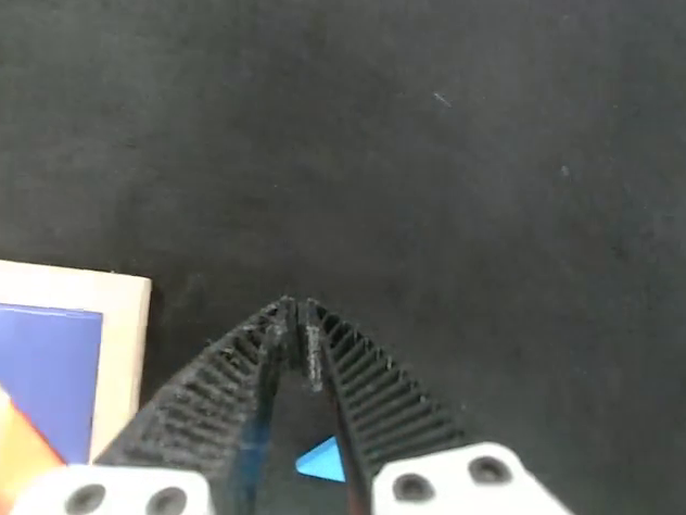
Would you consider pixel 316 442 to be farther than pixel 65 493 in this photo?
Yes

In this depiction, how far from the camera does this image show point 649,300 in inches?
6.53

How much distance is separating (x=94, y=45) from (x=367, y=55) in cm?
8.3

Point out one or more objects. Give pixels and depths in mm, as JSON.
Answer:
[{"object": "small blue triangle", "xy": [320, 460], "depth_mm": 152}]

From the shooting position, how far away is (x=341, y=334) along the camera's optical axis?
11.9 cm

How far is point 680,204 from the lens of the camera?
0.543 ft

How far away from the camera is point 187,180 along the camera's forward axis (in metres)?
0.151

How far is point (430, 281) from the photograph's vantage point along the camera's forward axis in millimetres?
159

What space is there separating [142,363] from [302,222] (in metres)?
0.065

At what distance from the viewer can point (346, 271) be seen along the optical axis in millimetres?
156

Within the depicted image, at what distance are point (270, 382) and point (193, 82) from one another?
9.7cm

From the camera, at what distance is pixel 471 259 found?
160mm

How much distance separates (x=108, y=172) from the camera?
14.9 cm

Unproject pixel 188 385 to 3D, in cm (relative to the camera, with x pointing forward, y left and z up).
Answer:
(9.7, 3.0, -2.5)

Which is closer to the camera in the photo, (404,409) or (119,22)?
(404,409)

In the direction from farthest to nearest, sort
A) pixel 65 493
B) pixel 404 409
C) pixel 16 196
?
pixel 16 196 → pixel 404 409 → pixel 65 493

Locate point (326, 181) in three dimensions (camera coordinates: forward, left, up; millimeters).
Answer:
(155, 5, 24)

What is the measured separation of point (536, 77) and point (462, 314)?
0.080m
